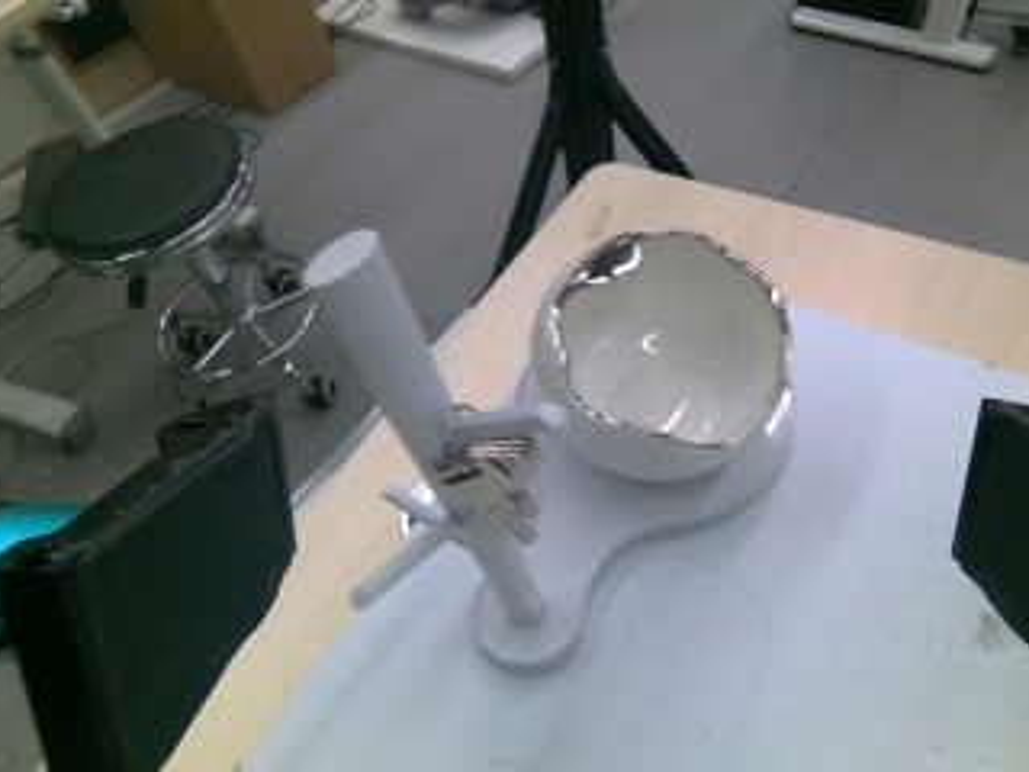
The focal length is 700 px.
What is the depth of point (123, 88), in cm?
213.2
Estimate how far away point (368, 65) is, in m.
2.081
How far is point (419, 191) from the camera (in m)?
1.678
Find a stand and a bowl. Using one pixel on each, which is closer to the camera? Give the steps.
Stand: pixel (590, 104), depth ≈ 126.4 cm
Bowl: pixel (660, 345), depth ≈ 39.3 cm
Comparison: 39.3 < 126.4
Closer: bowl
